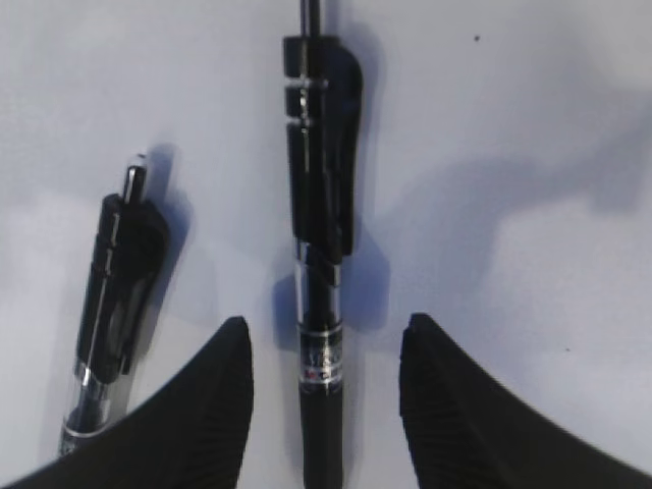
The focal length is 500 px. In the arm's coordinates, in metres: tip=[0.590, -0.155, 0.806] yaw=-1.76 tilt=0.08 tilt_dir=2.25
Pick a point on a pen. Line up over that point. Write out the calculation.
Pen: pixel (319, 254)
Going straight down, the gripper lands at: (323, 330)
Error right in the image ~ -0.001 m
Error up in the image ~ 0.020 m
Image right, in the arm's axes = (cos(yaw), sin(yaw)) = (cos(-1.76), sin(-1.76)) = (-0.188, -0.982)
Image up, in the arm's axes = (-sin(yaw), cos(yaw)) = (0.982, -0.188)
Move = error right * image right + error up * image up = -0.001 * (-0.188, -0.982) + 0.020 * (0.982, -0.188) = (0.020, -0.003) m
Target = tip + move = (0.590, -0.155) + (0.020, -0.003) = (0.610, -0.158) m
Distance to move = sqrt(0.020**2 + (-0.003)**2) = 0.02022 m
Already lined up (within 0.02 m)? 0.02022 >= 0.02, so no
